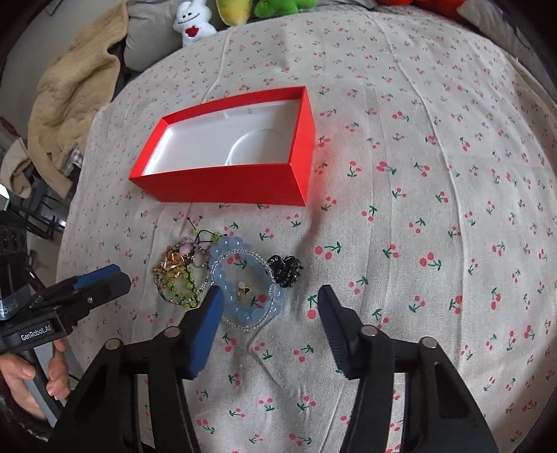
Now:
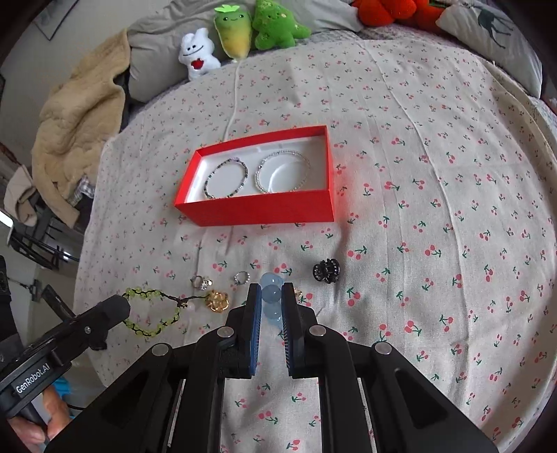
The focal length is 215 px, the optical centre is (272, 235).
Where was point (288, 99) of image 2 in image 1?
[276, 64]
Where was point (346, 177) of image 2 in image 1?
[328, 152]
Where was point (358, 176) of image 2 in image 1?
[343, 152]
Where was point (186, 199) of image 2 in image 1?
[144, 171]
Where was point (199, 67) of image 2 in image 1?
[193, 35]
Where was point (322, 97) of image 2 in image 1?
[315, 63]
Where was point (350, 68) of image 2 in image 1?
[353, 36]
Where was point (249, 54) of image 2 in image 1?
[247, 22]
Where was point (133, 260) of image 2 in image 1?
[100, 235]
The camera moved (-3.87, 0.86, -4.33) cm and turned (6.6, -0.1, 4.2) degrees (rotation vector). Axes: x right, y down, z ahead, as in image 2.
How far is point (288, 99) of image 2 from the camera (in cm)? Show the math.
Same point in image 1: (276, 64)
Lens distortion: too large to triangulate
Estimated depth: about 32.3 cm
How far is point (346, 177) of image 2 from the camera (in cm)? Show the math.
Same point in image 1: (328, 152)
Lens distortion: too large to triangulate
Estimated depth: about 23.4 cm
